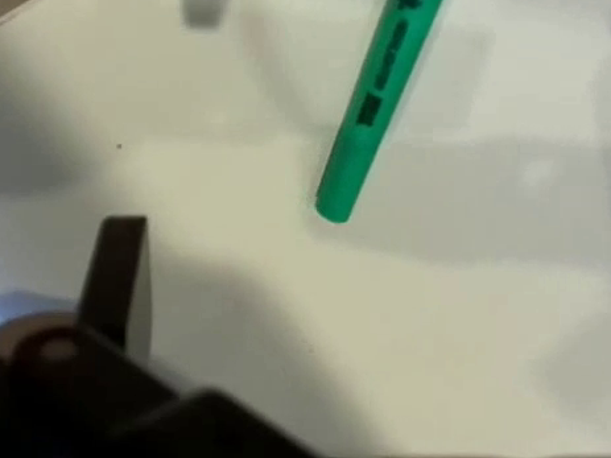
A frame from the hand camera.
Query: Ranking the spot at (x=500, y=275) and the table at (x=169, y=106) by distance from the camera, which comes out farther?
A. the table at (x=169, y=106)
B. the spot at (x=500, y=275)
Result: B
Query: Identify the one closer to the camera: the spot at (x=516, y=247) or the spot at (x=246, y=3).
A. the spot at (x=516, y=247)
B. the spot at (x=246, y=3)
Result: B
Query: What's the depth of the spot at (x=211, y=248) in this frame?
A. 10.3 inches
B. 17.0 inches
Result: A
